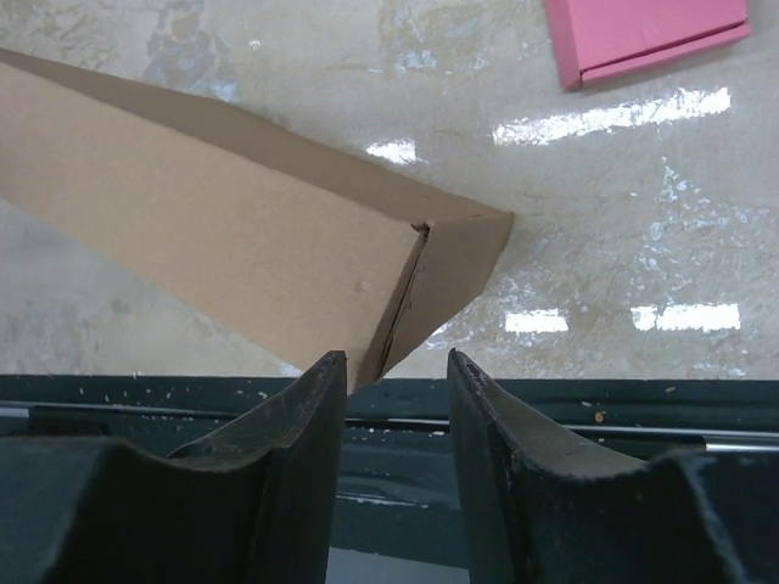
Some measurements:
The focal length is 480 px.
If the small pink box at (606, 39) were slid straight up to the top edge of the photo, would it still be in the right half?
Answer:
yes
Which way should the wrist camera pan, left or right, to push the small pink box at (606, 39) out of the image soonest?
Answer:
left
